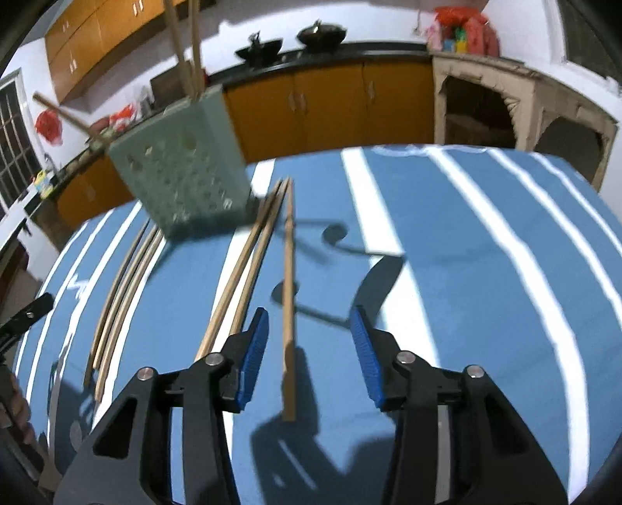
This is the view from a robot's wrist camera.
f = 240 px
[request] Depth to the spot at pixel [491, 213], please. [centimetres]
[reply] 20.1 centimetres or so.
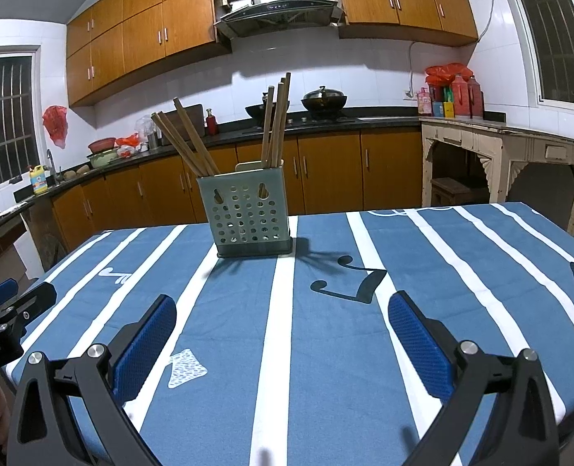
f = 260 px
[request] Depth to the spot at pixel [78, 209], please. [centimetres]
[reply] 133.9 centimetres or so.
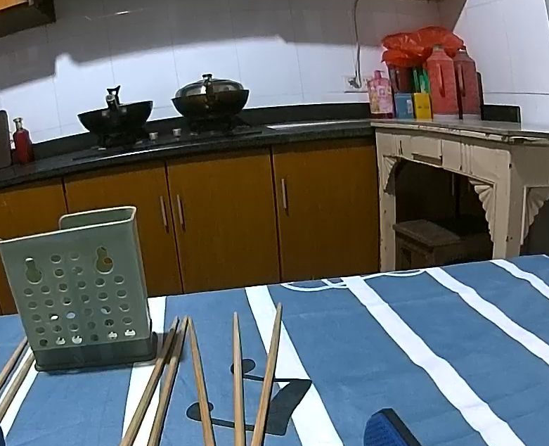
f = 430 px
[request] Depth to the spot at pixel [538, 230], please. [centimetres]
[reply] 114.3 centimetres or so.
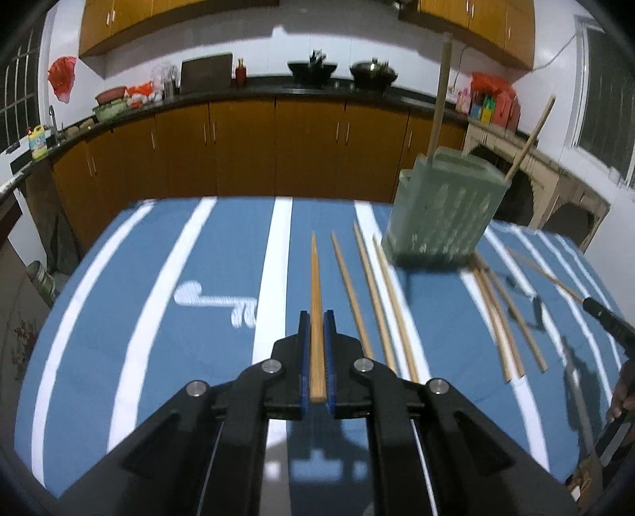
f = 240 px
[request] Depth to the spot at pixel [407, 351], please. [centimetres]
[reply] 20.8 centimetres or so.
